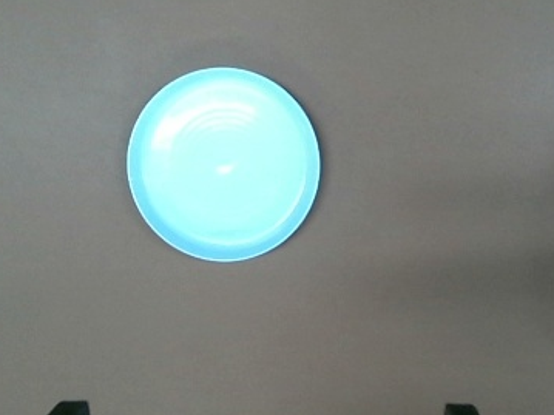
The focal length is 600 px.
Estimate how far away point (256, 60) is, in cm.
57.7
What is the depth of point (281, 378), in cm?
60.9
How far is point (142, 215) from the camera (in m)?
0.598
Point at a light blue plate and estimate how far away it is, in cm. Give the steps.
Location: (222, 150)
Endpoints: (222, 68), (222, 261)
Apparent size = 261 − 68 = 193 px
True size ≈ 18.5 cm
Distance from the camera = focal length × true size / apparent size = 600 × 18.5 / 193 = 57.5 cm
